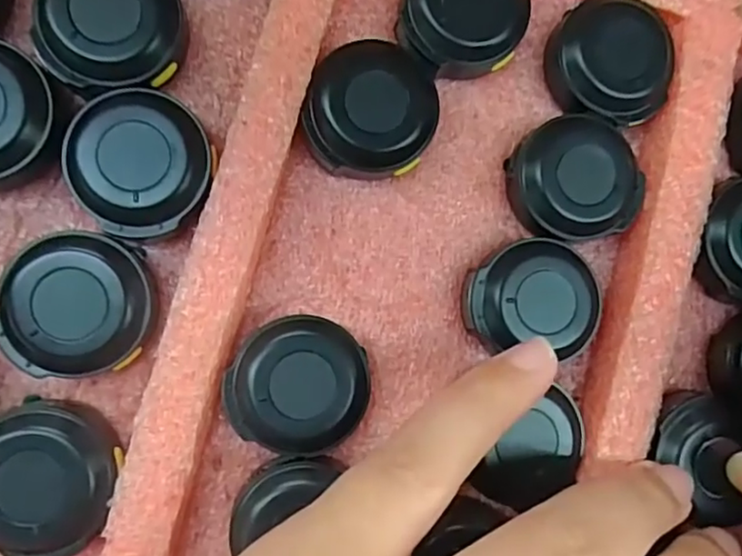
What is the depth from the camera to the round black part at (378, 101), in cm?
14.3
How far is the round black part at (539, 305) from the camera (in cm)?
14.7
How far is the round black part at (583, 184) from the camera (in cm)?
15.0
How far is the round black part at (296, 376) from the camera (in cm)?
13.8
